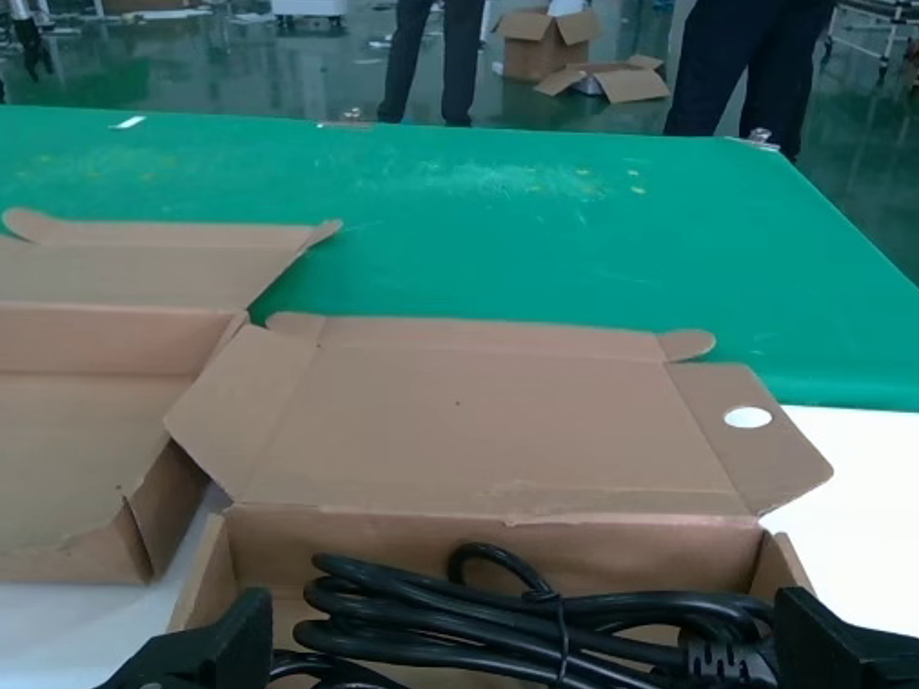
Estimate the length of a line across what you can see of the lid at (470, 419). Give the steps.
Physical size: about 31.8 cm
Opposite edges: (175, 407), (801, 434)
Size in pixels = sqrt((801 - 175)^2 + (434 - 407)^2) = 627 px
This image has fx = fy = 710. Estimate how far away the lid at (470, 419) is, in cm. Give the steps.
Depth = focal length * physical size / size in pixels = 710 * 31.8 / 627 = 36.0 cm
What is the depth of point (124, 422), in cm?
43.2
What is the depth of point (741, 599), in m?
0.27
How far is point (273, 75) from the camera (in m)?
4.22
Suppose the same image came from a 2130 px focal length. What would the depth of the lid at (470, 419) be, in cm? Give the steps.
Depth = focal length * physical size / size in pixels = 2130 * 31.8 / 627 = 108.0 cm
